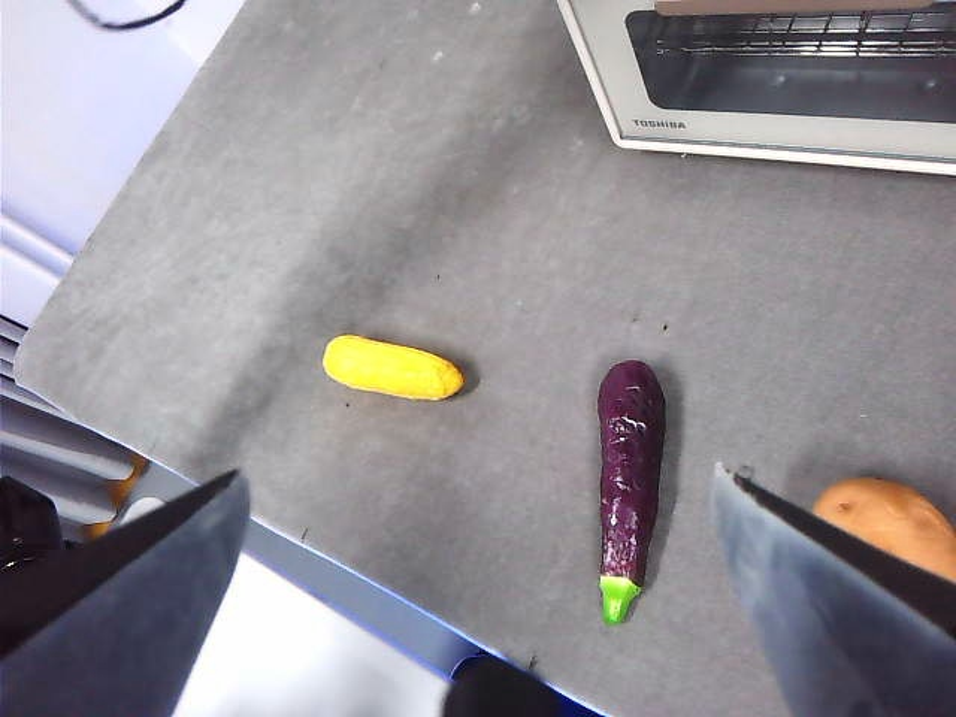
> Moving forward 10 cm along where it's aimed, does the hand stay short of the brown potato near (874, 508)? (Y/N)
Y
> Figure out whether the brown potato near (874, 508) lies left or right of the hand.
right
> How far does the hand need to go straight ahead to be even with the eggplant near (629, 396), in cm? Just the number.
28.8
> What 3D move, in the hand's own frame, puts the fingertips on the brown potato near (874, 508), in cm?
right 19.7 / down 12.6 / forward 17.9
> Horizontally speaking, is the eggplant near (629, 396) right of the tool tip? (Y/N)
Y
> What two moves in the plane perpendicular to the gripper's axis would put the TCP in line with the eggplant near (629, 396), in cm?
right 9.3 / down 11.3
